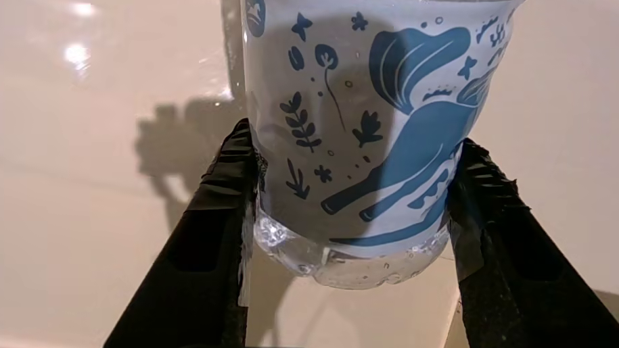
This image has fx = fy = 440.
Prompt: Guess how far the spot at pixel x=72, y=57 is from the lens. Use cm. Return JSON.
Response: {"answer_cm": 19.5}

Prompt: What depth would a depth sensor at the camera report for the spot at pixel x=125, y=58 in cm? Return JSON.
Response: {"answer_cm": 19.7}

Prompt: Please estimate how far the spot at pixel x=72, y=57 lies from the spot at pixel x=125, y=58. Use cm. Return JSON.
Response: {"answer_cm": 2.3}

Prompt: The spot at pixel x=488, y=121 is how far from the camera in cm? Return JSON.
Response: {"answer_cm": 21.8}

